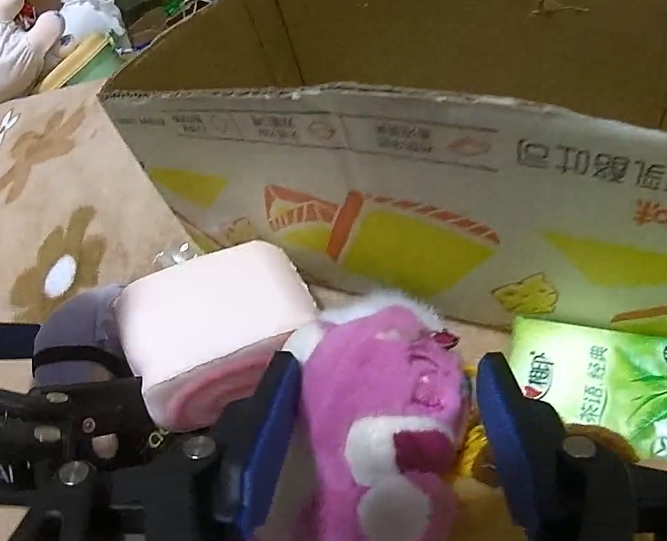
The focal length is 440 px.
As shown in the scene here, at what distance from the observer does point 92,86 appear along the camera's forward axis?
48.3cm

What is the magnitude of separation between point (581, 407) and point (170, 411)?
0.144m

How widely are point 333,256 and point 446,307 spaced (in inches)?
2.02

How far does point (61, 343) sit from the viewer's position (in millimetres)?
161

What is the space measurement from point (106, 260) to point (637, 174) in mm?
291

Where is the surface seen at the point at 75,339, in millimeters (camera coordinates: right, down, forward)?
(-110, 30, 163)

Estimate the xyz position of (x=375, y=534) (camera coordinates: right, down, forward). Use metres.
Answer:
(0.008, 0.063, 0.091)

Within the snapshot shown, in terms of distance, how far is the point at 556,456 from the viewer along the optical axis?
71 mm

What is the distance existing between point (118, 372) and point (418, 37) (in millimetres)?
231

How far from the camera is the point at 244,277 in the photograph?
0.164 m

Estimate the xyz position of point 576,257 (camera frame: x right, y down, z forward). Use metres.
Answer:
(0.072, -0.003, 0.118)

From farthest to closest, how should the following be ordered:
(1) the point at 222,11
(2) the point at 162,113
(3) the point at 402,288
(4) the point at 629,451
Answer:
(1) the point at 222,11 → (3) the point at 402,288 → (2) the point at 162,113 → (4) the point at 629,451

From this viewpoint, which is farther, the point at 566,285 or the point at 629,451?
the point at 566,285

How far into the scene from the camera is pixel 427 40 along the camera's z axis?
0.733 feet

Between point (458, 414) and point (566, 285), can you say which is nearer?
point (458, 414)

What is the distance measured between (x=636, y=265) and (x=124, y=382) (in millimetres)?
174

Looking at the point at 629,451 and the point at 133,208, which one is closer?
the point at 629,451

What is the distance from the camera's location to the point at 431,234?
0.141 m

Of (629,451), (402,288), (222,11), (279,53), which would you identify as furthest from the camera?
(279,53)

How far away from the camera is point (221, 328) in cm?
14.6

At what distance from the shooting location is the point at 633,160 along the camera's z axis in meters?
0.081

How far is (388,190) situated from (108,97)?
4.91 inches

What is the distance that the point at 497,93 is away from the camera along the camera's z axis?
9.09 inches
